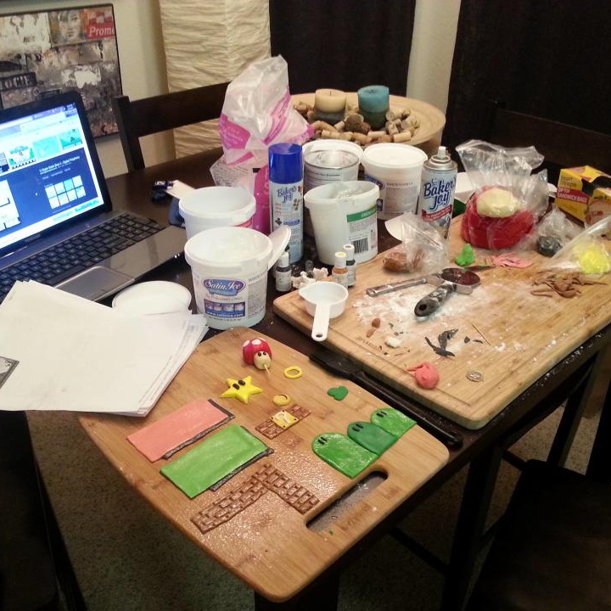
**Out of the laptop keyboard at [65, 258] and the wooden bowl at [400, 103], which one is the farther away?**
The wooden bowl is further away.

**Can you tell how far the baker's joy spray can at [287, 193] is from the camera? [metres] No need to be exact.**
1.4 m from the camera.

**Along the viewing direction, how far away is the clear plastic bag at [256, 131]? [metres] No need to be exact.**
It's 1.5 m away.

